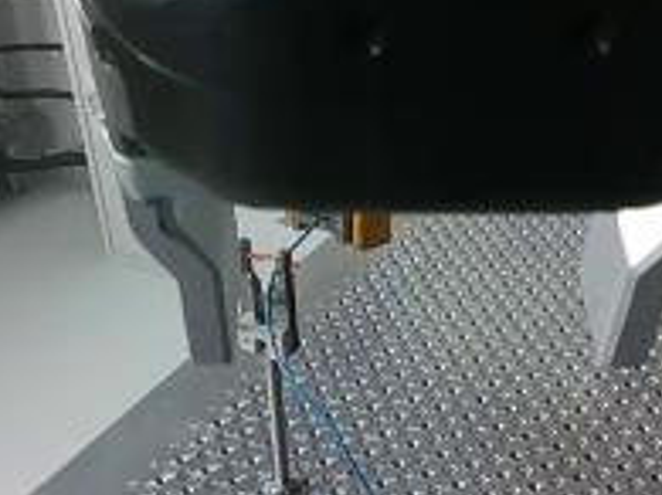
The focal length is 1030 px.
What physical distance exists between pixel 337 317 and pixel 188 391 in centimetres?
13.2

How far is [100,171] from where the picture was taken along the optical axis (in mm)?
2122

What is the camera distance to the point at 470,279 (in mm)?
801

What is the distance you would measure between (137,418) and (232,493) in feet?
0.327

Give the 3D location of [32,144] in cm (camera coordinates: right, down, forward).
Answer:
(-71.0, -24.6, 246.7)

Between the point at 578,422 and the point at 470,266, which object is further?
the point at 470,266

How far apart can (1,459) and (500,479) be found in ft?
4.230

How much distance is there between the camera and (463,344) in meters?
0.729

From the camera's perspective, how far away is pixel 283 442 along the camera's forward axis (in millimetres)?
592

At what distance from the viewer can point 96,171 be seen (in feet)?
6.980

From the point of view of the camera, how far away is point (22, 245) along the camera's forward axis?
7.580 feet

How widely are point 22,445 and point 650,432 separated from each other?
1322 millimetres

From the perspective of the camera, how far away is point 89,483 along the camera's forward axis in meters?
0.624

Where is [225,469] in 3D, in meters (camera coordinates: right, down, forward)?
(-0.064, 0.136, 0.629)

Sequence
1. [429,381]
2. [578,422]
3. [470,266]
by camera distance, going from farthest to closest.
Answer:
1. [470,266]
2. [429,381]
3. [578,422]

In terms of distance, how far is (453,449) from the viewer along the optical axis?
2.086 feet
